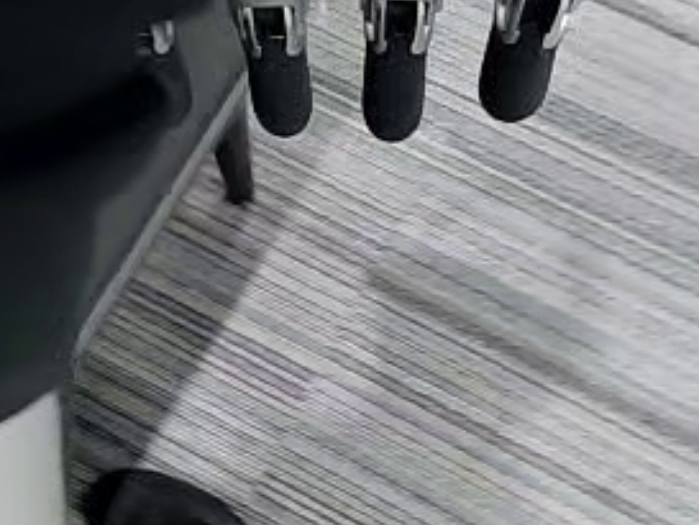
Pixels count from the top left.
3D distance between the spot at column 154, row 403 and the spot at column 546, row 480 (inches): 11.6
measured distance the spot at column 85, row 431 to the spot at column 508, row 57 (inches): 19.4
the spot at column 508, row 57/the spot at column 546, row 480 closer to camera: spot at column 508, row 57
the spot at column 154, row 403 depth value (inches): 23.4
distance camera to the spot at column 85, row 431 (inches): 23.1
sensor-to-spot at column 610, row 523 distance (inches): 22.8
